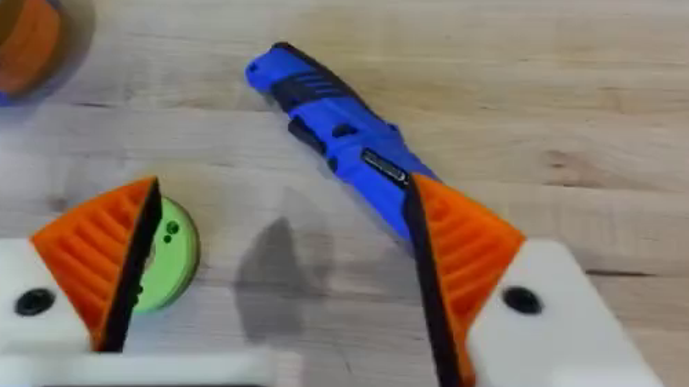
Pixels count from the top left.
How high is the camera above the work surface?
37.4 cm.
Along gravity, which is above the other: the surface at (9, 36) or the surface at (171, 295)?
The surface at (9, 36).
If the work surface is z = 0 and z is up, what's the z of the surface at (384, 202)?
3.6 cm.
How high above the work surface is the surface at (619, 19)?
0.0 cm.
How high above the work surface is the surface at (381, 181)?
4.1 cm.
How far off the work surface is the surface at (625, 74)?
0.0 cm.
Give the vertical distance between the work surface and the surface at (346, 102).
3.5 cm.
